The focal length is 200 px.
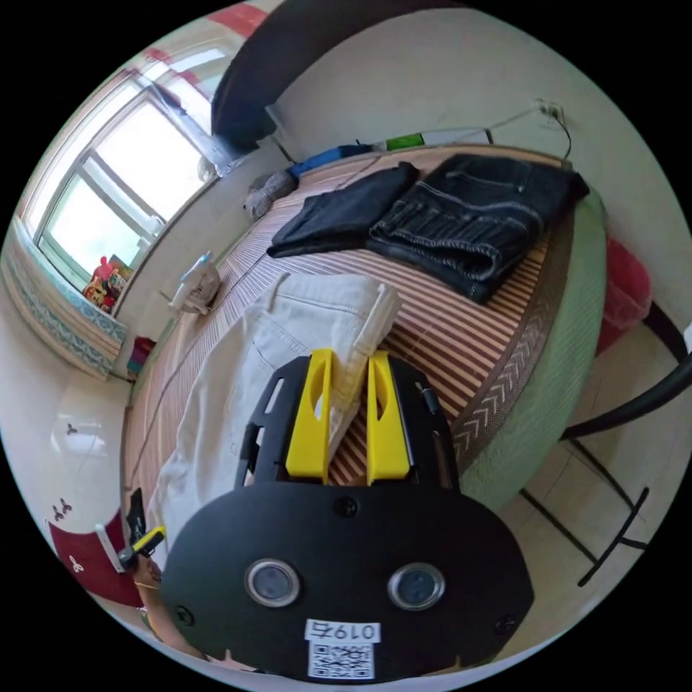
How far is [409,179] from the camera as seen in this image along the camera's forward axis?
0.45m

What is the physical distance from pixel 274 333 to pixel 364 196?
17.90 inches

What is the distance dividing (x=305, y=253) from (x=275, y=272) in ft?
0.41

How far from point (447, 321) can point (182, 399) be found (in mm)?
834

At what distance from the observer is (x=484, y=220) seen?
0.727 feet

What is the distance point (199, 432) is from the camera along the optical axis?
352 millimetres

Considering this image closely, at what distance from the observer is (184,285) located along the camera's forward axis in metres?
0.73

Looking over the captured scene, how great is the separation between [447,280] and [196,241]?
213.6cm

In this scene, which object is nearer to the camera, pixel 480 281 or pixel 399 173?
pixel 480 281

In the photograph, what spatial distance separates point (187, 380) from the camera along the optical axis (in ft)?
2.01

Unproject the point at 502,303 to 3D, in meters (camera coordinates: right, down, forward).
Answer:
(0.209, -0.063, 0.229)

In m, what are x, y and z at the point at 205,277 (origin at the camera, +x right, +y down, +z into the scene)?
(-0.722, -0.358, 0.823)

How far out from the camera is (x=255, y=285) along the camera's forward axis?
2.031ft

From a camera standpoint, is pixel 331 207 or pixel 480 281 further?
pixel 331 207

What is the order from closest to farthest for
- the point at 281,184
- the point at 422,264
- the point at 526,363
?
the point at 526,363, the point at 422,264, the point at 281,184

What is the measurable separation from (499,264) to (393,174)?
0.55 metres

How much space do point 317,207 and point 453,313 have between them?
2.012ft

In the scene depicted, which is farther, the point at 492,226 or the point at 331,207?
the point at 331,207

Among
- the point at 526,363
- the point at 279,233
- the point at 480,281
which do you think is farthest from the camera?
the point at 279,233

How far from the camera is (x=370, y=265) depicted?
14.75 inches

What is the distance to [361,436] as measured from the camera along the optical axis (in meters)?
0.23

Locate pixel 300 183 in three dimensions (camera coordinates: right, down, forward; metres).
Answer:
(-0.394, -1.320, 1.264)

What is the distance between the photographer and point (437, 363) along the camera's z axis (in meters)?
0.23
